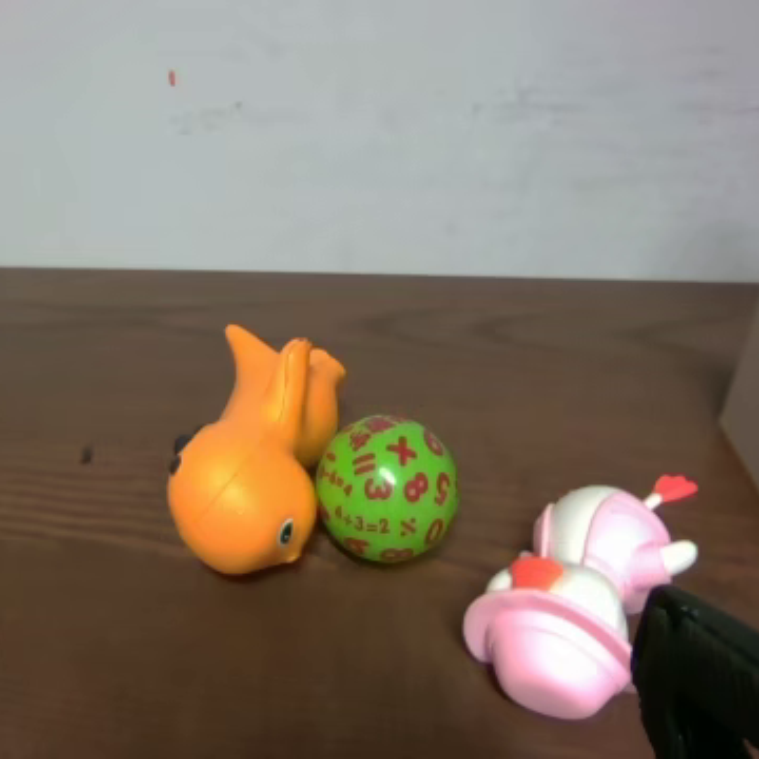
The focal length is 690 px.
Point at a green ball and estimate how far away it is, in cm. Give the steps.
Location: (384, 471)
Opposite edges: (386, 416), (386, 561)
Apparent size = 561 - 416 = 145 px
Real size ≈ 6.5 cm
Distance from the camera = focal length * real size / apparent size = 690 * 6.5 / 145 = 30.9 cm
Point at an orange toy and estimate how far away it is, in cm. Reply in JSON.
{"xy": [239, 488], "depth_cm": 29.5}
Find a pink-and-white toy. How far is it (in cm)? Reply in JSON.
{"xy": [542, 625], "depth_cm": 24.5}
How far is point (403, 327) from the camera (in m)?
0.538
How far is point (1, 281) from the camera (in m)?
0.654
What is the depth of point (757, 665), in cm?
7.0
